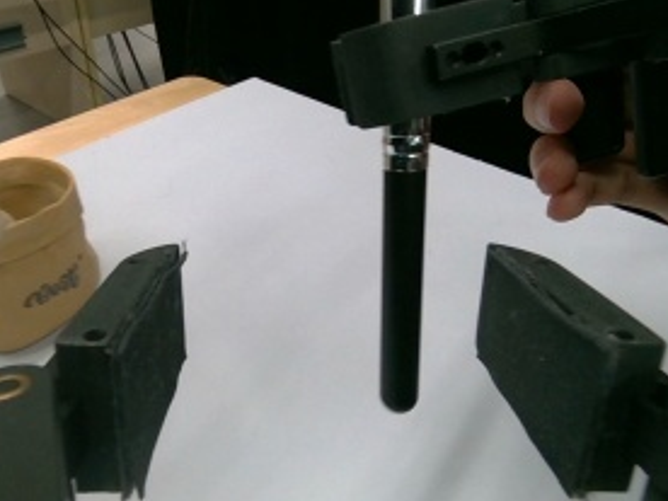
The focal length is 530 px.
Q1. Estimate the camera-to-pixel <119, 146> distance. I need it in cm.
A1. 45.3

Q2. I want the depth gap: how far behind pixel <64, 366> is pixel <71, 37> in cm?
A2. 136.4

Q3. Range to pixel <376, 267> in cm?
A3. 35.9

